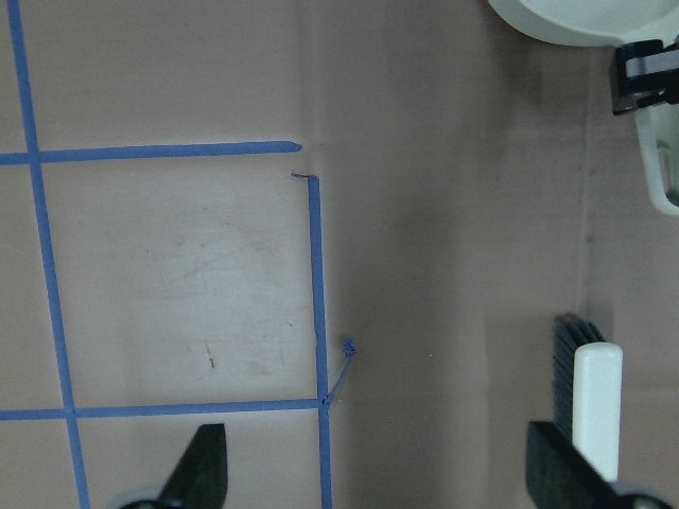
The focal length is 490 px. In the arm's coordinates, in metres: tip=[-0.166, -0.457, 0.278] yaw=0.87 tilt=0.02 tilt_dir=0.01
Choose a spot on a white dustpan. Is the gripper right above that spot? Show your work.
White dustpan: pixel (553, 20)
Spot straight below the gripper: (353, 277)
Offset right in the image ≈ 0.154 m
Offset up in the image ≈ 0.204 m
Image right, in the arm's axes = (cos(yaw), sin(yaw)) = (cos(0.87), sin(0.87)) = (0.645, 0.764)
Image up, in the arm's axes = (-sin(yaw), cos(yaw)) = (-0.764, 0.645)
Move = offset right × image right + offset up × image up = 0.154 × (0.645, 0.764) + 0.204 × (-0.764, 0.645) = (-0.057, 0.249) m
Target = tip + move = (-0.166, -0.457) + (-0.057, 0.249) = (-0.223, -0.208) m
Length of the move = √((-0.057)² + 0.249²) = 0.255 m
Lined up (within 0.02 m)? 0.255 ≥ 0.02, so no
